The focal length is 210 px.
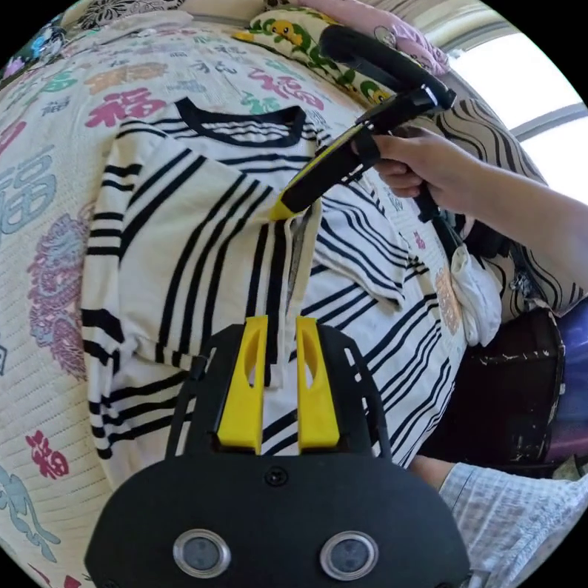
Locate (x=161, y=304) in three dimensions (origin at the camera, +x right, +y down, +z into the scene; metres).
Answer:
(-0.099, 0.006, 0.137)

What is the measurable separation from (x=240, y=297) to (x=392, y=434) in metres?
0.269

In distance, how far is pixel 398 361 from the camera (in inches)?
10.12

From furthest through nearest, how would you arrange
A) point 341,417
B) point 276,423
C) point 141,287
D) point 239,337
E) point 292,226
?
point 292,226
point 276,423
point 141,287
point 239,337
point 341,417

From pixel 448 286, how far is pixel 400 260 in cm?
26.7

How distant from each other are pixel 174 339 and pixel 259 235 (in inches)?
4.78

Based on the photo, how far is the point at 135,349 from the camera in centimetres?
11.6

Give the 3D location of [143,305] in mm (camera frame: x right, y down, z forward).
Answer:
(-111, 6, 128)

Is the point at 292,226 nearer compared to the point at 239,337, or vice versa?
the point at 239,337

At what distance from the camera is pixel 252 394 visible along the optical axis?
2.82 inches

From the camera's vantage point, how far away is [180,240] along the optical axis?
158mm

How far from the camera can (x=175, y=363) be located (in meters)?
0.131

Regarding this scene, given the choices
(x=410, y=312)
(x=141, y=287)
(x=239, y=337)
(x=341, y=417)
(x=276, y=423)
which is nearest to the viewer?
(x=341, y=417)

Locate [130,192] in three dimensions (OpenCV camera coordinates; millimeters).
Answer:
(-147, -98, 142)

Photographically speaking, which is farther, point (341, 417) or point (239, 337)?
point (239, 337)

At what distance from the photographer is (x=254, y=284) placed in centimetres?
18.0

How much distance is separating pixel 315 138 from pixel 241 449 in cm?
40.5

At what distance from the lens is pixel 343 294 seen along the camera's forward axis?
23.9cm

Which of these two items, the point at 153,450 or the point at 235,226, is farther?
the point at 235,226

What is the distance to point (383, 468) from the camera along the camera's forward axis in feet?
0.140

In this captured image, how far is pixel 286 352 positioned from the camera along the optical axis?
18.4 cm

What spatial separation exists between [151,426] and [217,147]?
29.7 cm
